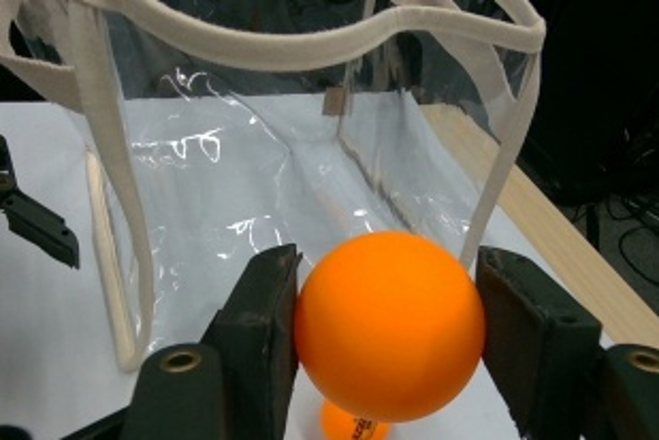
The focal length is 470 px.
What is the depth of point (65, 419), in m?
0.245
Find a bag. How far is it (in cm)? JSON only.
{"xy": [188, 82], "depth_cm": 42.7}
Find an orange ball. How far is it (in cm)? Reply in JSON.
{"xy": [389, 321], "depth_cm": 8.0}
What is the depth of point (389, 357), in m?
0.079
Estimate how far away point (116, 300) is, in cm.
29.2
